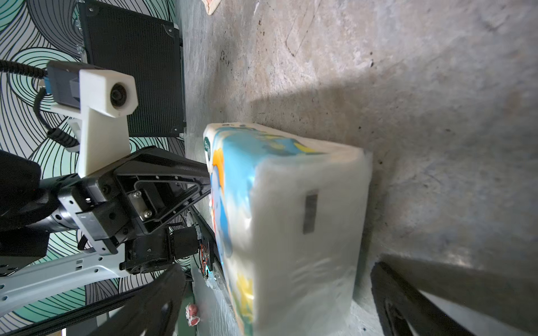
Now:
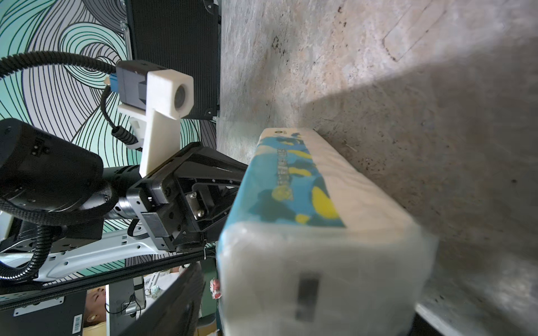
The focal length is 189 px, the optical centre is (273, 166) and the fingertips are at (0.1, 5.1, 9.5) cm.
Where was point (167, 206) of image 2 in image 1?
[106, 205]
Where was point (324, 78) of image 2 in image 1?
[256, 79]
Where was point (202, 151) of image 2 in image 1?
[152, 152]
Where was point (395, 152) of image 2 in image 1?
[301, 127]
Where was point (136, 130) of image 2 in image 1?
[76, 132]
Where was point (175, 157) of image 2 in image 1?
[122, 158]
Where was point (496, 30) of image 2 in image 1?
[338, 25]
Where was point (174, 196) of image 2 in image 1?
[115, 195]
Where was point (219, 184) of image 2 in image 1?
[168, 182]
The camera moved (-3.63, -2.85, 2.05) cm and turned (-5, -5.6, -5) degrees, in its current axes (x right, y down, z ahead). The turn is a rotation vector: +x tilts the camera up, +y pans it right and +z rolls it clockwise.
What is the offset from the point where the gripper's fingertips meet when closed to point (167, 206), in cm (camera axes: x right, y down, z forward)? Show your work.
Match in image 1: (106, 205)
Lens distortion: small
With the camera's turn undone = (106, 205) rotated by (5, 5.6, 5) degrees = (136, 173)
Shift in y = 173 - 206 = -33 px
Pixels from centre = 173 - 166 = 7 px
Depth = (focal length * move down - pixels from centre * move ahead) / shift = (189 * (-2.85) - 7 * 2.05) / (-33) = (-538.65 - 14.35) / (-33) = -553 / (-33) = 16.8 cm
Right of the camera ~ -9.5 cm
Down from the camera ~ 3.3 cm
From the fingertips = (right, down, depth) - fingertips = (-9.5, 3.3, 16.8) - (0.1, 5.1, 9.5) = (-9.6, -1.8, 7.3) cm
Between the fingers? no
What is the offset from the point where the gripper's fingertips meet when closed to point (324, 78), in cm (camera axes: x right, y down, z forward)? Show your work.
Match in image 1: (256, 79)
Lens distortion: small
With the camera's turn undone = (256, 79) rotated by (5, 5.6, 5) degrees = (283, 58)
Shift in x = 283 - 324 = -41 px
Pixels from centre = 283 - 273 = 10 px
Depth = (focal length * move right - pixels from centre * move ahead) / shift = (189 * (-3.63) - 10 * 2.05) / (-41) = (-686.07 - 20.5) / (-41) = -706.57 / (-41) = 17.2 cm
Right of the camera ~ 4.6 cm
Down from the camera ~ -7.4 cm
From the fingertips = (right, down, depth) - fingertips = (4.6, -7.4, 17.2) - (0.1, 5.1, 9.5) = (4.5, -12.5, 7.7) cm
Between the fingers? no
